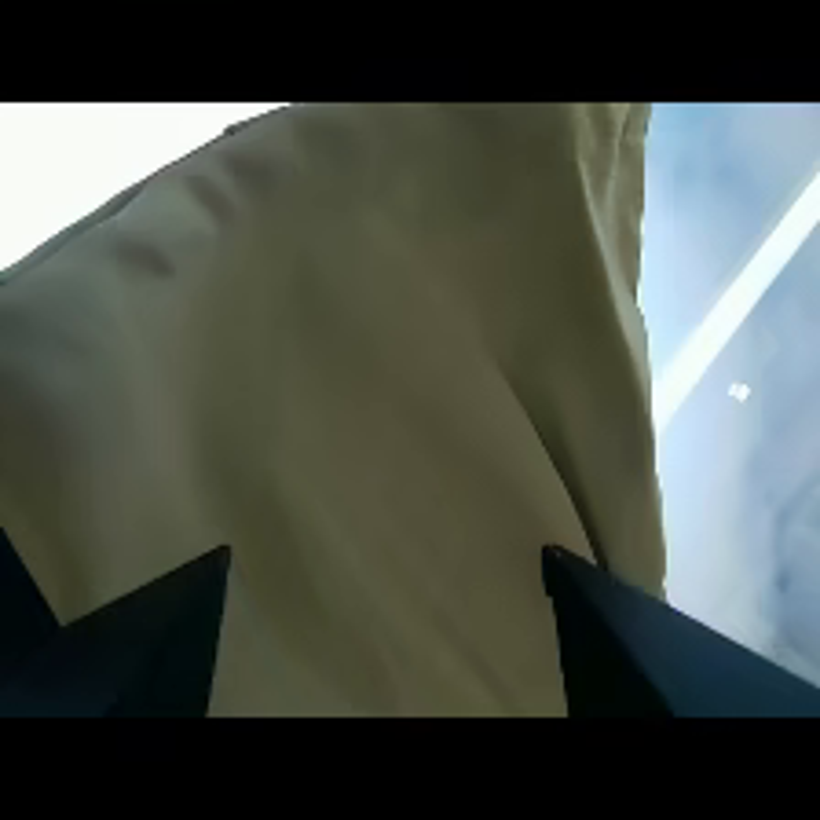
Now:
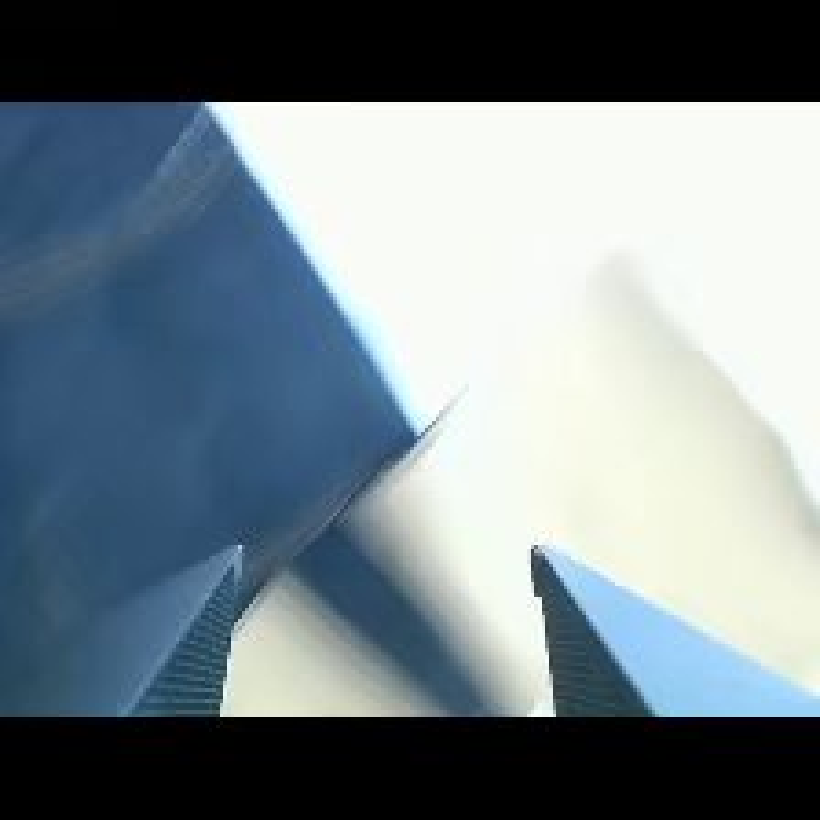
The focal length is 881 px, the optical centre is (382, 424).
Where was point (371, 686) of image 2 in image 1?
out of view
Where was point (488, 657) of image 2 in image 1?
out of view
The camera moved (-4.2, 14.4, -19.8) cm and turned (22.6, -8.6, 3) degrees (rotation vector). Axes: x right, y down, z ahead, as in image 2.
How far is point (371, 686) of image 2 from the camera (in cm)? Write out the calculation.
Match in image 1: out of view, so can't triangulate
Depth ≈ 38.7 cm
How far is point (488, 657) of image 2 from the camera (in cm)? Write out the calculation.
Match in image 1: out of view, so can't triangulate
Depth ≈ 40.8 cm
